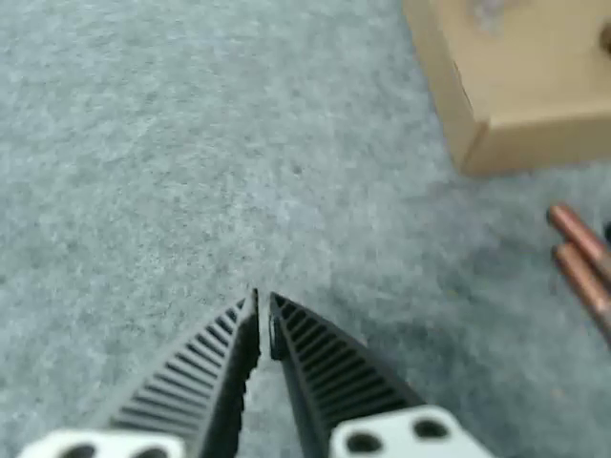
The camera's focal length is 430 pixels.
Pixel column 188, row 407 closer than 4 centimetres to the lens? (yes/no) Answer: no
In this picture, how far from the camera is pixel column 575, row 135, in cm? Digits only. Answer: 17.3
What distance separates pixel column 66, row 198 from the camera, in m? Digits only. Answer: 0.213
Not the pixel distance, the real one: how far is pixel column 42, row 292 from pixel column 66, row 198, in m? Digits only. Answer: 0.048
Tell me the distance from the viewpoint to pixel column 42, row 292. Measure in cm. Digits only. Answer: 19.3
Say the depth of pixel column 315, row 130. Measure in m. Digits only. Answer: 0.214
